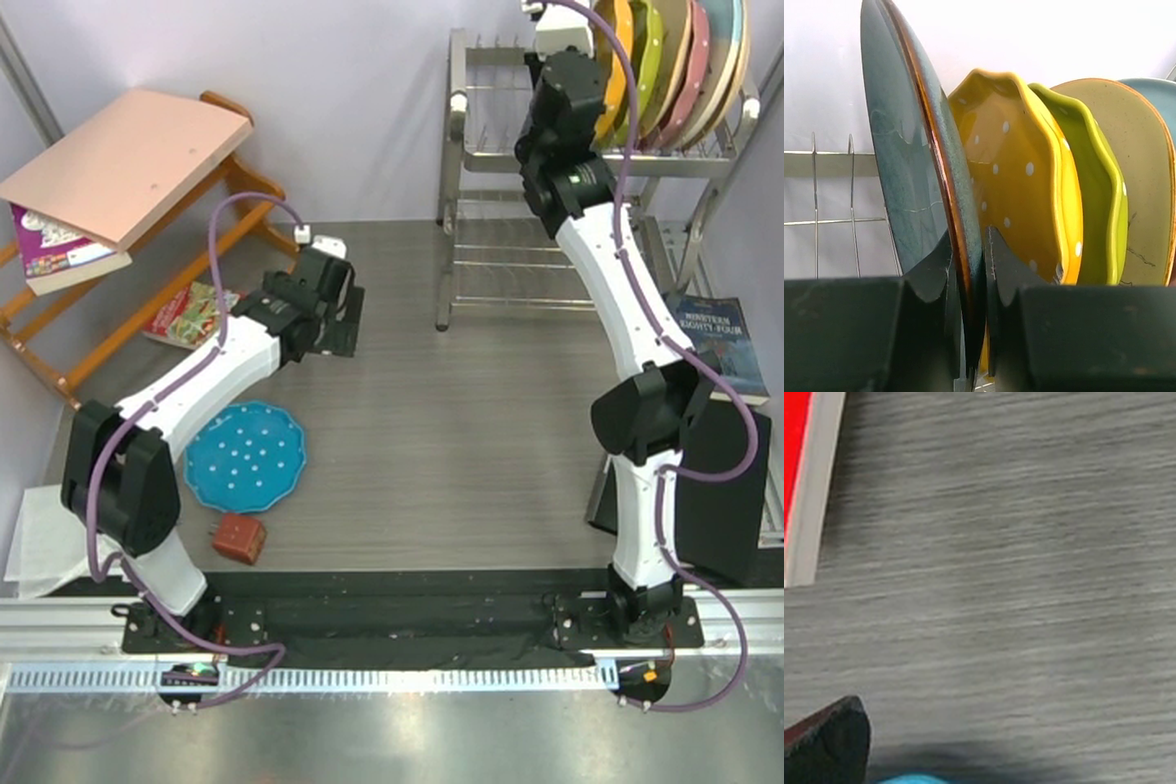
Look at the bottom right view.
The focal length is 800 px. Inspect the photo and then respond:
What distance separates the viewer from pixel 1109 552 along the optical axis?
0.944 feet

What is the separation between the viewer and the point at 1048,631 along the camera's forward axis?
11.75 inches

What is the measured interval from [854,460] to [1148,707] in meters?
0.14

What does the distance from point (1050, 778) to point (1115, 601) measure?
73mm

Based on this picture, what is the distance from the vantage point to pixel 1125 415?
28.2 cm

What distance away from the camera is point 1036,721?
30.3 cm

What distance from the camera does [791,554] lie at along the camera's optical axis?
0.28 metres

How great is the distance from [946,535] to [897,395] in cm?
5.5

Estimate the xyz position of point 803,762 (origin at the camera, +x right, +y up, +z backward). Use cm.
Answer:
(-2.6, -2.6, -12.6)

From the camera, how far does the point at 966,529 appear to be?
0.31m

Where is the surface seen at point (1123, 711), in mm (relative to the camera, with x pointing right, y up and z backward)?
(53, -46, -291)

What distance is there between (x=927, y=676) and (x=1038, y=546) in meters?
0.07

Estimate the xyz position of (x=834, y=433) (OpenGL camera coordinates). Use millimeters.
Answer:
(-48, 52, -289)

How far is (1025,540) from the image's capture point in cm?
29.9

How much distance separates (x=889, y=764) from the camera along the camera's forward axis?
12.82 inches

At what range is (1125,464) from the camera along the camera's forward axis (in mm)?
283
